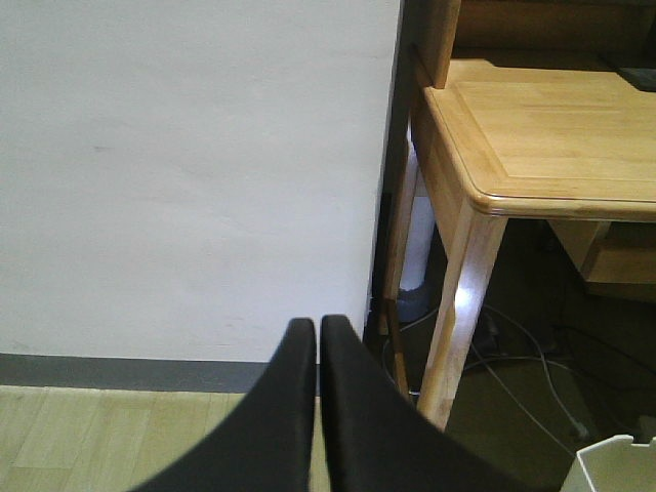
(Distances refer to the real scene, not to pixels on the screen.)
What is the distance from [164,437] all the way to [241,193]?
0.58 m

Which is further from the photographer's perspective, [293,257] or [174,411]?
[174,411]

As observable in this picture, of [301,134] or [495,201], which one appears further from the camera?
[301,134]

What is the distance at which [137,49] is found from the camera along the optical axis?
2.383ft

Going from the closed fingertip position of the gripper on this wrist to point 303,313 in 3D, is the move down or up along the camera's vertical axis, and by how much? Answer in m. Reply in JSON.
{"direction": "down", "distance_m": 0.152}

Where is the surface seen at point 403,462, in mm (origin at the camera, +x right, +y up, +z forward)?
(11, -30, 64)

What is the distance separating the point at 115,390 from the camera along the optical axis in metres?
1.17

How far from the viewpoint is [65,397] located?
1.15 m

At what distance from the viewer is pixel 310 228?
0.91 m

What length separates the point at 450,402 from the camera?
74.6cm

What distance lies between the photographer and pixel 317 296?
1009mm

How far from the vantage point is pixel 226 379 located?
115.9 cm

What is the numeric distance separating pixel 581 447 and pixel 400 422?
125.7 centimetres

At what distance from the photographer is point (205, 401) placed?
3.787 ft

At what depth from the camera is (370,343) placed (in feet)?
4.26

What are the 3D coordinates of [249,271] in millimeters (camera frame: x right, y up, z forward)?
(-129, -90, 970)

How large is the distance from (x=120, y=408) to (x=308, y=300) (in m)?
0.50

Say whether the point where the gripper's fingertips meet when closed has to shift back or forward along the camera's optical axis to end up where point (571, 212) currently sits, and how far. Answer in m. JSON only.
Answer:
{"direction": "forward", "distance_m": 0.395}

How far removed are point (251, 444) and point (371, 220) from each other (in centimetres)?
83.4

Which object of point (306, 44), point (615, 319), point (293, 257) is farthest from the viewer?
point (615, 319)

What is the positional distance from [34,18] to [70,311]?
58.3cm

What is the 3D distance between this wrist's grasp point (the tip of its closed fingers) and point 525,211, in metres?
0.45

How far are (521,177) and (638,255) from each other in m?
0.16

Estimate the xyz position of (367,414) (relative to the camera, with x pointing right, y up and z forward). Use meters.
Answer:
(0.008, -0.029, 0.077)

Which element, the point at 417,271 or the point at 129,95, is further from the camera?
the point at 417,271

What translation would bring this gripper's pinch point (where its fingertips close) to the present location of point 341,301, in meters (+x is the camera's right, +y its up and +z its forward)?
(0.049, -0.126, 0.894)

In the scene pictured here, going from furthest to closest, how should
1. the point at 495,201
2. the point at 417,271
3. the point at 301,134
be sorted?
1. the point at 417,271
2. the point at 301,134
3. the point at 495,201
